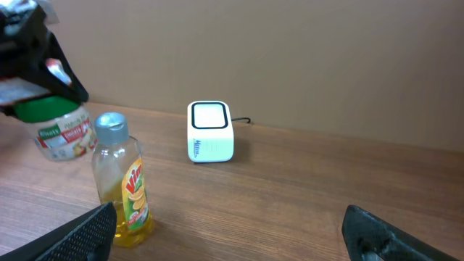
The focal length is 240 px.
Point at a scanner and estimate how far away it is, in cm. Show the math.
Position in the image: (210, 130)
Endpoints: (187, 131), (233, 131)
Size in pixels = 233 - 187 = 46 px
Real size: about 8.9 cm
Depth = focal length * real size / size in pixels = 240 * 8.9 / 46 = 46.4 cm
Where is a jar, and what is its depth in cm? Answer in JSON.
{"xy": [59, 130], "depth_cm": 26.5}
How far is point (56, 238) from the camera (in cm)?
6.5
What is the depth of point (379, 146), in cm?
54.1
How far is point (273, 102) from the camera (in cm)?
59.9
